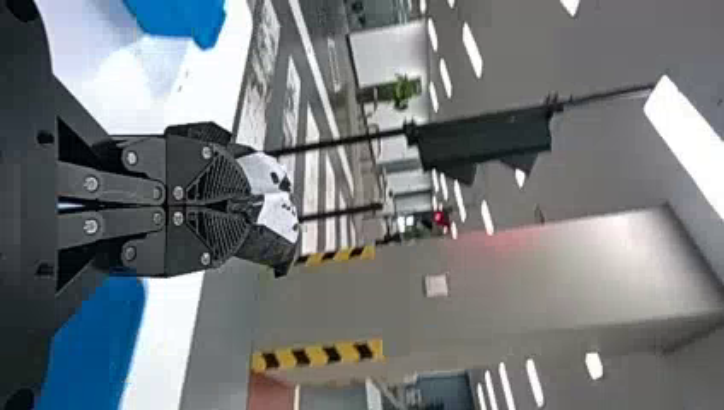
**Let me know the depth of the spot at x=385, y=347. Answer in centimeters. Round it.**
Roughly 212 cm

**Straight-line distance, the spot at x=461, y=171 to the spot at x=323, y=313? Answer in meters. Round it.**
Roughly 1.20 m

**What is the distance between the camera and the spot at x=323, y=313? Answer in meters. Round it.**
Roughly 2.30 m

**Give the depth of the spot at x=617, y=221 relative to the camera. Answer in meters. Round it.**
Roughly 2.33 m

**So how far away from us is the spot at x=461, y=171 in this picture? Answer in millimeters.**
Roughly 2132 mm

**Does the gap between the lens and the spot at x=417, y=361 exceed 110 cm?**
Yep

